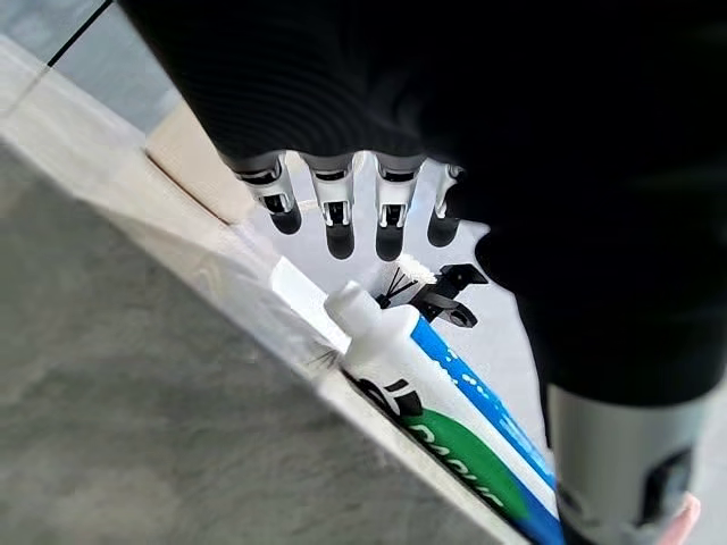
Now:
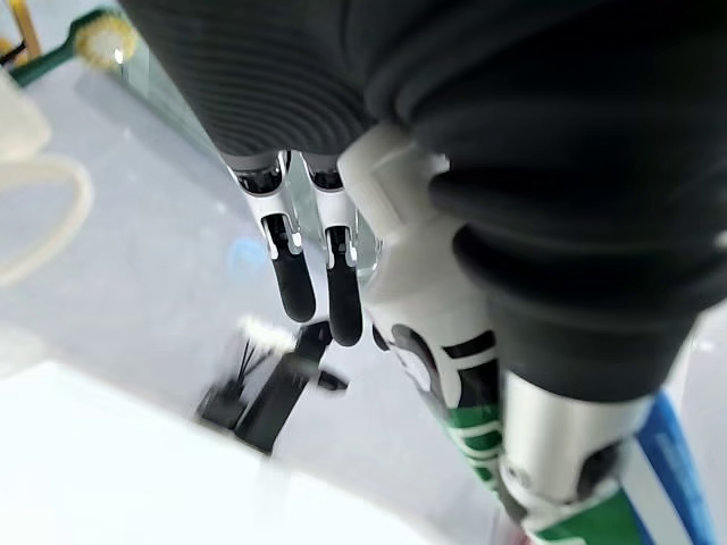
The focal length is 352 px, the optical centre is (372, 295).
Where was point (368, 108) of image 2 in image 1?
on the gripper
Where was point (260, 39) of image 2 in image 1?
on the gripper
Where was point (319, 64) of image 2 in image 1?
on the gripper
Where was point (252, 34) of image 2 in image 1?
on the gripper
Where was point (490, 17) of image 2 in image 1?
on the gripper
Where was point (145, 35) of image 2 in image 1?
on the gripper
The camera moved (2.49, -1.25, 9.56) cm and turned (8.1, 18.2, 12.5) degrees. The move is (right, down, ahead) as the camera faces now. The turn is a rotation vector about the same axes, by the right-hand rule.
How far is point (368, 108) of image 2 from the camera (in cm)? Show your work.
Same point in image 1: it moves with the camera, so can't triangulate
Depth by eye ≈ 6.8 cm
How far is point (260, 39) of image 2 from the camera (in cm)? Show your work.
Same point in image 1: it moves with the camera, so can't triangulate
Depth by eye ≈ 6.3 cm
